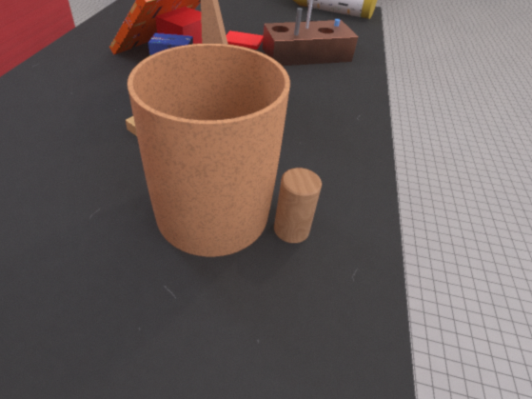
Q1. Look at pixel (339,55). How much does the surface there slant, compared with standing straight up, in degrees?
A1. 0

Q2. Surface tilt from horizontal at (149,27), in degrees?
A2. 46

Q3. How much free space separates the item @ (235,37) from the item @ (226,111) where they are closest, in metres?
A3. 0.29

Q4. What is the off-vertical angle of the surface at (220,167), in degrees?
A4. 0

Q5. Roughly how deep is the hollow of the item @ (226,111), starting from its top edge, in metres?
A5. 0.13

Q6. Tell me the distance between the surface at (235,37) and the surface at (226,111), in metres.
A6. 0.32

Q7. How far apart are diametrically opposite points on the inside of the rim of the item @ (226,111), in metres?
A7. 0.10

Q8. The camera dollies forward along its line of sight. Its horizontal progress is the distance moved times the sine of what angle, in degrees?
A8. 44

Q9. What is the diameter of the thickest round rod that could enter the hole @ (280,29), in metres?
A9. 0.03

